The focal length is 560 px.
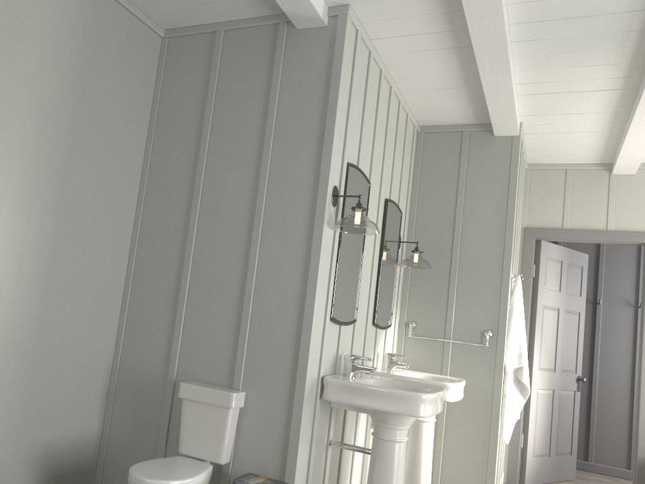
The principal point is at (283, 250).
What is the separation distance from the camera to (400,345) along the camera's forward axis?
13.8 feet

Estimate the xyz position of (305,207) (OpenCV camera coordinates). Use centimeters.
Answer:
(11, -22, 278)

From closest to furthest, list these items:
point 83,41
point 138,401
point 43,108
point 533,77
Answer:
point 43,108, point 83,41, point 138,401, point 533,77

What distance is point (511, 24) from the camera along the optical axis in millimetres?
2845

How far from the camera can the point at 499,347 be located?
393 centimetres

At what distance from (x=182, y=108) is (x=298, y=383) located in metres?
1.69

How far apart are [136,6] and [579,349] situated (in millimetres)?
4743

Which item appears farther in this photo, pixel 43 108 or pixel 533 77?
pixel 533 77

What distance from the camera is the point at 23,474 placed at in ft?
8.65

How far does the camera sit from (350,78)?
2.95 m

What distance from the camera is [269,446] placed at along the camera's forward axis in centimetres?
267

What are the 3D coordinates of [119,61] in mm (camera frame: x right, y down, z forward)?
(-896, -1033, 3041)

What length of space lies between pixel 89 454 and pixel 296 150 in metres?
1.98

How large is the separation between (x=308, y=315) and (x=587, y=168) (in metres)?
3.43

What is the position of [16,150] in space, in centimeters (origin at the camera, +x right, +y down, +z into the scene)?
(-120, -45, 250)

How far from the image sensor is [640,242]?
4556 mm

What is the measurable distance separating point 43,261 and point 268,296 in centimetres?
110

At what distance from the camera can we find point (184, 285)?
118 inches

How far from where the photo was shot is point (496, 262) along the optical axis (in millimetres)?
4030

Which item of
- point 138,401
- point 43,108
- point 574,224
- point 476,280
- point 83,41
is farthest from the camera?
point 574,224

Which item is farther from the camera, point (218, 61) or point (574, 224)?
point (574, 224)

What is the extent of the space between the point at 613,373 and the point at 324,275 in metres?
4.36

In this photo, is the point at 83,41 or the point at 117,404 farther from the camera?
the point at 117,404
